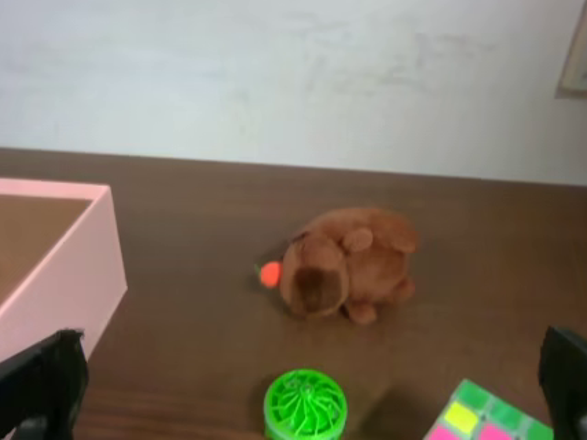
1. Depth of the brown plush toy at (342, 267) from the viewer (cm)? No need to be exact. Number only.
35
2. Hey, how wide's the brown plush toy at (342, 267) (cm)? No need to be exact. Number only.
10
